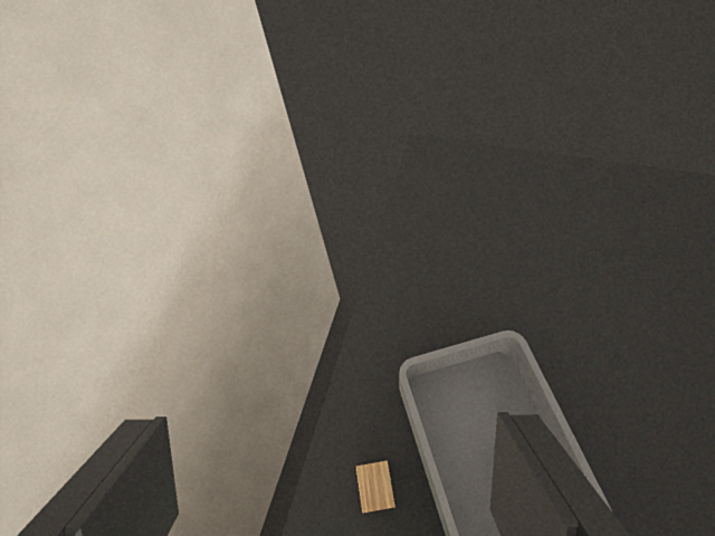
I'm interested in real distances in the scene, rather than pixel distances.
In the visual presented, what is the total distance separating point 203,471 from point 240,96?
1.722 ft

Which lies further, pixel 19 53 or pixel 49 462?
pixel 49 462

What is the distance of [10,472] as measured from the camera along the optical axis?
0.307 metres

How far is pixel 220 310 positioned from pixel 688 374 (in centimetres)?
52.7

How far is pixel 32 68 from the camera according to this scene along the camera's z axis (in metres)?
0.265

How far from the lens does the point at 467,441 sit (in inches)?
14.63

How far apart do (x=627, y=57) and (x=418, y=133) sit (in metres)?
0.906

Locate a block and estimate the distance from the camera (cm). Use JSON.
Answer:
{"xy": [374, 487], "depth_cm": 34.8}

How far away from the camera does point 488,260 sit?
1.526 ft

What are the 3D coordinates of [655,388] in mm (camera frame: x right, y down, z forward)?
(278, 112, 383)

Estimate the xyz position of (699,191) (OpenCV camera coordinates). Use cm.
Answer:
(40.7, -9.1, 48.7)

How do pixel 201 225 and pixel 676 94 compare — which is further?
pixel 676 94

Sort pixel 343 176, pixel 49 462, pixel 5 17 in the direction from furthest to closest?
pixel 343 176, pixel 49 462, pixel 5 17

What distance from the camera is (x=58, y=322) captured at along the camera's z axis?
1.052 ft

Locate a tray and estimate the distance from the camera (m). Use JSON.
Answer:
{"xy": [468, 418], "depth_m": 0.381}

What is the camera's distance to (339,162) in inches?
57.58

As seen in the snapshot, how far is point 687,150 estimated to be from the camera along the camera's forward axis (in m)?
1.355

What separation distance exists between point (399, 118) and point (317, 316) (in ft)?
2.970

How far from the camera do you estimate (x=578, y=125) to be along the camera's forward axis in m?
1.452
